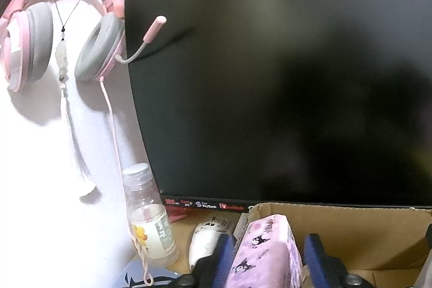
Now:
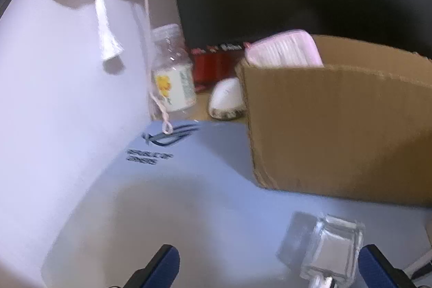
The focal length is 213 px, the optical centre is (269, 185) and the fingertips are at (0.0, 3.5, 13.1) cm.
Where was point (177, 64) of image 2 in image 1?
[151, 214]
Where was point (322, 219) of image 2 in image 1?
out of view
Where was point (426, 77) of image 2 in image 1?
[420, 224]
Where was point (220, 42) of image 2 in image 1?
[195, 197]
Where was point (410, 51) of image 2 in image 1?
[405, 207]
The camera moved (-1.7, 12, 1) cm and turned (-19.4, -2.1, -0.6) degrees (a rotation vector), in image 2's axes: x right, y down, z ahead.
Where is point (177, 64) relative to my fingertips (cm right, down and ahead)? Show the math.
Match in image 1: (151, 214)
Lens distortion: too large to triangulate
Depth ≈ 23.8 cm
Right of the camera ≈ -12.6 cm
Down from the camera ≈ -16.7 cm
Offset = (right, down, depth) - fingertips = (-12.6, -16.7, 23.8) - (0.0, 3.5, 13.1) = (-12.6, -20.2, 10.7) cm
Between the fingers? no
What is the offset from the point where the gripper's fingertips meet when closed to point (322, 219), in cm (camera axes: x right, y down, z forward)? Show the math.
Match in image 1: out of view, so can't triangulate
Depth ≈ 14.6 cm
Right of the camera ≈ 3.8 cm
Down from the camera ≈ 2.4 cm
Offset = (right, down, depth) - fingertips = (3.8, 2.4, 14.6) - (0.0, 3.5, 13.1) = (3.8, -1.1, 1.5) cm
Between the fingers? no
